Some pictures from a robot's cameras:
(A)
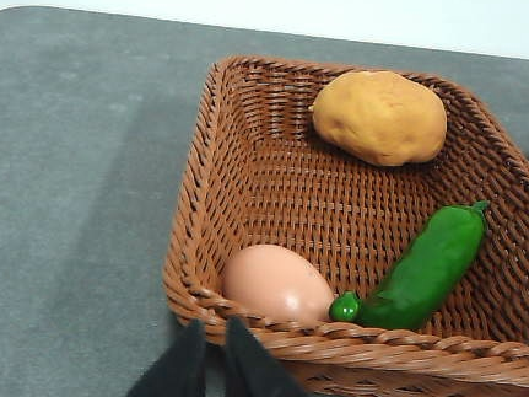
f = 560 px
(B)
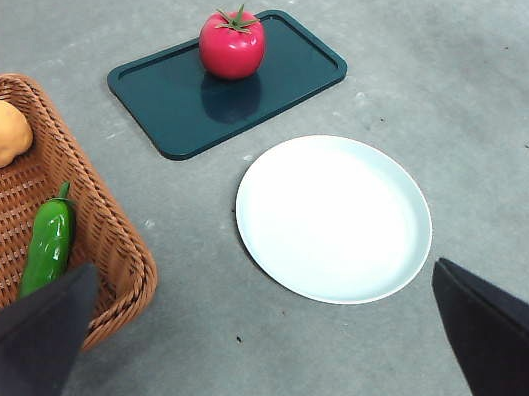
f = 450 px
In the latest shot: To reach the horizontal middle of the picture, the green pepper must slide right.
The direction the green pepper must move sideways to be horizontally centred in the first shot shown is left.
